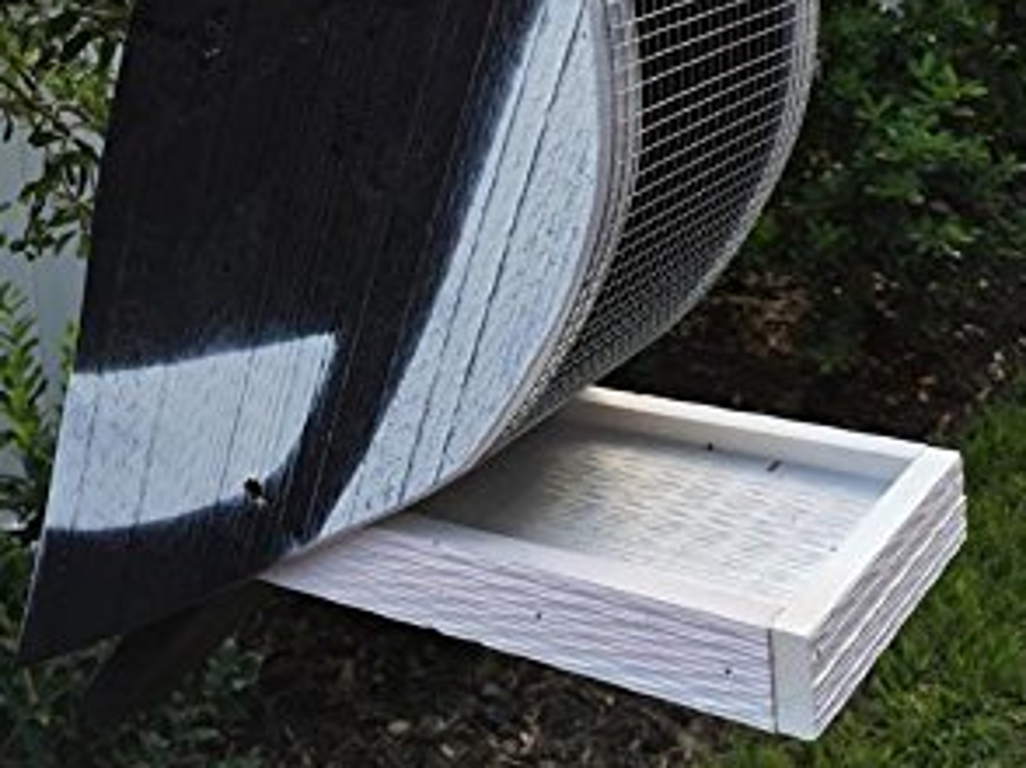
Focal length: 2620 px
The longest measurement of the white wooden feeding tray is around 0.197 meters.
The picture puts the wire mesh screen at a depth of 0.750 meters.
